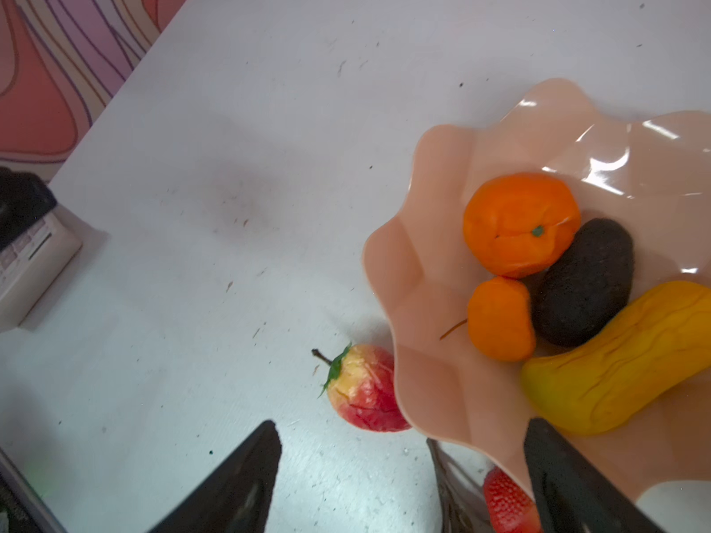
What's the move from fingertips to the red strawberry near (509,505), per gripper axis?
Answer: Shift 6.7 cm right, 11.0 cm down and 3.5 cm forward.
Distance and direction, both horizontal and vertical, from the gripper's aim to the peach-pink fruit bowl near (450,152)?
Answer: Shift 4.3 cm right and 5.7 cm up.
Depth estimate for the yellow gourd-like fruit near (635,355), please.
Answer: The camera is 16.2 cm from the yellow gourd-like fruit near (635,355).
In which direction and by how much should the end effector translate sideways to align with the yellow gourd-like fruit near (635,355)?
Answer: 13.0 cm right, approximately.
For alignment with the dark avocado near (584,281), would you move the gripper left or right?
Answer: Right!
How far forward along the approach axis does the peach-pink fruit bowl near (450,152) sit relative to the gripper's fingertips?
Answer: Something like 17.9 cm.
how far away is the dark avocado near (584,281) from the camera in this shot
Answer: Close to 18.8 cm.
